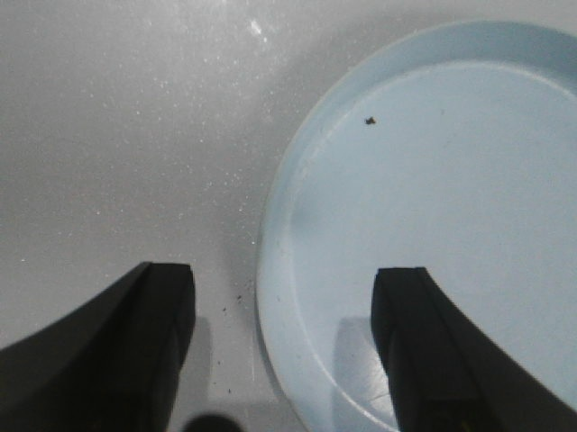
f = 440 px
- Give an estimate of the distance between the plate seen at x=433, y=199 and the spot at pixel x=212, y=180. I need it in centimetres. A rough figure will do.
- about 9 centimetres
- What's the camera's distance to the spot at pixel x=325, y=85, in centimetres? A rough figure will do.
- about 18 centimetres
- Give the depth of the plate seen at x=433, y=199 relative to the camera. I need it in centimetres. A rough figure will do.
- about 19 centimetres
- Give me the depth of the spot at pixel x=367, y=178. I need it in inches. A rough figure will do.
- about 7 inches
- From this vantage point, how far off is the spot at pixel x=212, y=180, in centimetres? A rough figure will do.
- about 18 centimetres
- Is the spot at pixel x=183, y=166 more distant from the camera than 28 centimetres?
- no
